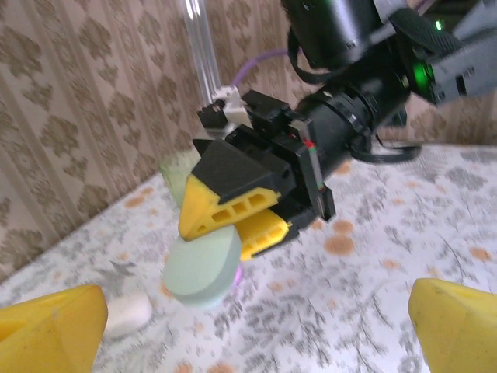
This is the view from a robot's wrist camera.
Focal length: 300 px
1. Before I do anything, I need to know how wide the case @ 202,264 is.
1.7 in
2. How far back from the lens is the case @ 202,264?
6.8 in
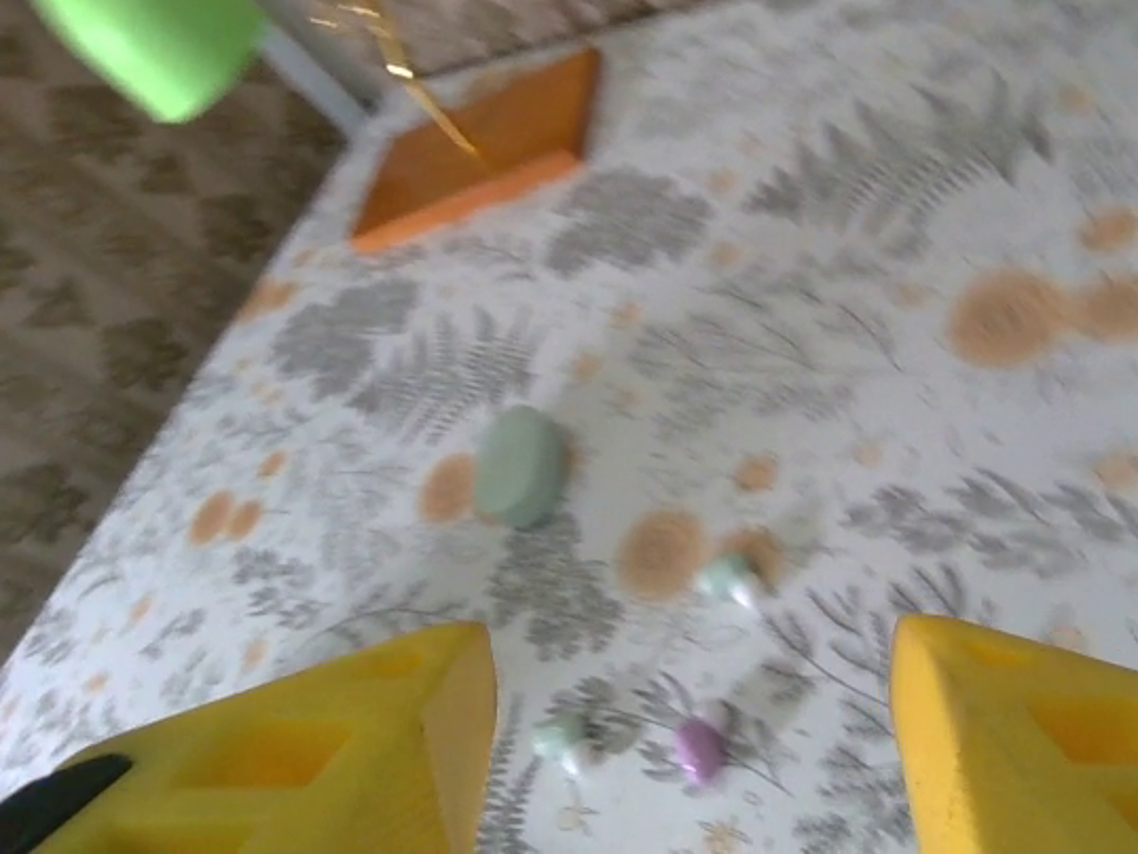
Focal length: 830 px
3. Before I do anything, I need to know how wide the pale green oval case @ 519,466 is.
1.9 in
4. How far back from the lens is the pink-purple earbud @ 701,749?
11.2 in
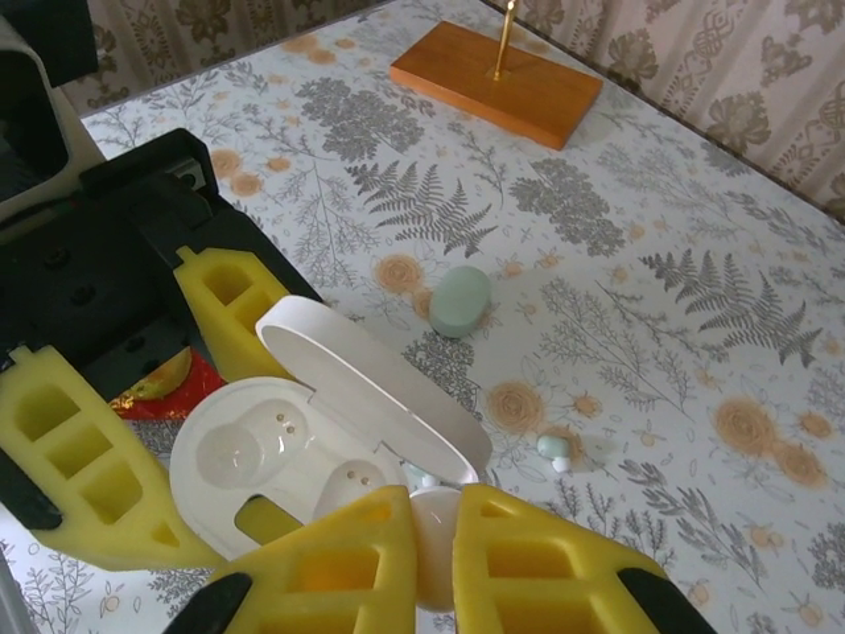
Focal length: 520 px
5. How far back from the lens is the pale green earbud @ 553,449?
13.8 in
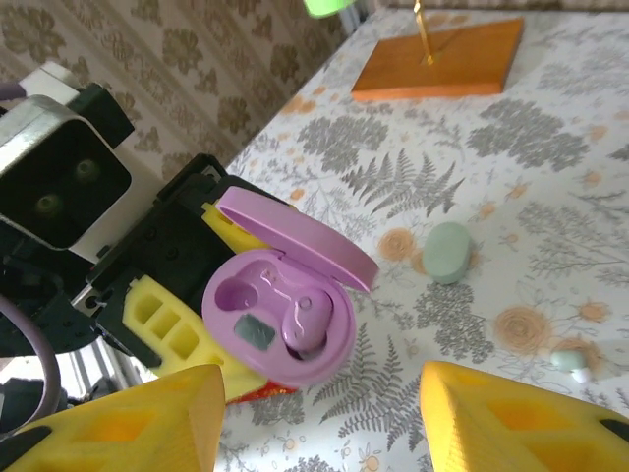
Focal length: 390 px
6. How far back from the lens is the loose earbud @ 570,363?
11.0 in
